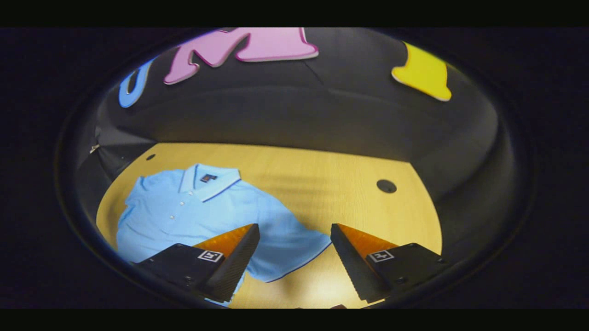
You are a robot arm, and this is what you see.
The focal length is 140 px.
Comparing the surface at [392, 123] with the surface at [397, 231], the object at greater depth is the surface at [392, 123].
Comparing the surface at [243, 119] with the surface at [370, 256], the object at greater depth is the surface at [243, 119].
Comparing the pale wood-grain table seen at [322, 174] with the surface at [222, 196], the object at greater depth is the pale wood-grain table seen at [322, 174].
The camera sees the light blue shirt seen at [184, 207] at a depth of 22cm.
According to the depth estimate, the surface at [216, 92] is 23cm from the camera.
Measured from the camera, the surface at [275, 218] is 23cm away.
